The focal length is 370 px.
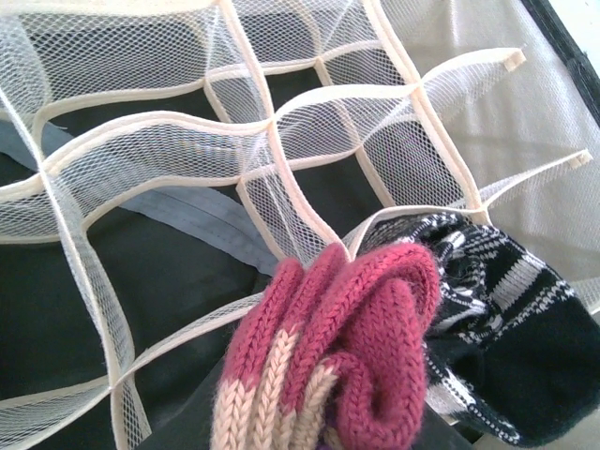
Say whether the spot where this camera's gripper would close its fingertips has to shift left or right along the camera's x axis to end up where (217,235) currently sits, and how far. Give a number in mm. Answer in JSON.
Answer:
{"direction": "left", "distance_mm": 44}

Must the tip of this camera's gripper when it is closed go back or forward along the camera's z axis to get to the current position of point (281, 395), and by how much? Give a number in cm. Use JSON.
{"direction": "back", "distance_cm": 3.3}

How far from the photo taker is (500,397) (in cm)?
12.7

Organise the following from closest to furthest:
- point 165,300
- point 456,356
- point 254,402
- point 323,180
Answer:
point 254,402 < point 456,356 < point 165,300 < point 323,180

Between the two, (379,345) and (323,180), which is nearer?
(379,345)

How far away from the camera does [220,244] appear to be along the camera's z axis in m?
0.192

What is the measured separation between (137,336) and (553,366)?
0.169 metres

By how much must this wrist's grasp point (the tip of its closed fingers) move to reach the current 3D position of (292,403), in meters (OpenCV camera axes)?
(-0.002, -0.003, -0.034)

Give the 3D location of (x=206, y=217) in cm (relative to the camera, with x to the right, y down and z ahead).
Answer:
(-4.8, -0.5, 19.2)

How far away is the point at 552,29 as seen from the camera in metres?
0.193

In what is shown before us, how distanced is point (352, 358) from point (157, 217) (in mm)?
147

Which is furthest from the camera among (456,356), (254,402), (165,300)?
(165,300)

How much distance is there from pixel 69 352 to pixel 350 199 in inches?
6.75

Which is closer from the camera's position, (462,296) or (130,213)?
(462,296)

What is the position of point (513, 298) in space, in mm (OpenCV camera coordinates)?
(81, 27, 137)

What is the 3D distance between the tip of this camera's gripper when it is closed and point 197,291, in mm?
104

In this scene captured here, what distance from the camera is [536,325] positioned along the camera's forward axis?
0.424 ft

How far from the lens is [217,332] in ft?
0.597

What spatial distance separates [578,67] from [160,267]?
9.31 inches

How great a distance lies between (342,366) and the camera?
6.3 cm

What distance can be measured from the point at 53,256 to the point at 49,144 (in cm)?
5.6

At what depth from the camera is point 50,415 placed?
5.64 inches

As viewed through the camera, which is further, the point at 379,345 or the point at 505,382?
the point at 505,382

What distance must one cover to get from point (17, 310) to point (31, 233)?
35mm

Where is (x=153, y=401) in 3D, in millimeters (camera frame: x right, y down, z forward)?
(-67, 81, 169)

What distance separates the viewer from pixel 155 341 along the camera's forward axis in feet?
0.567

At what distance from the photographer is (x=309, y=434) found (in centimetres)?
6.2
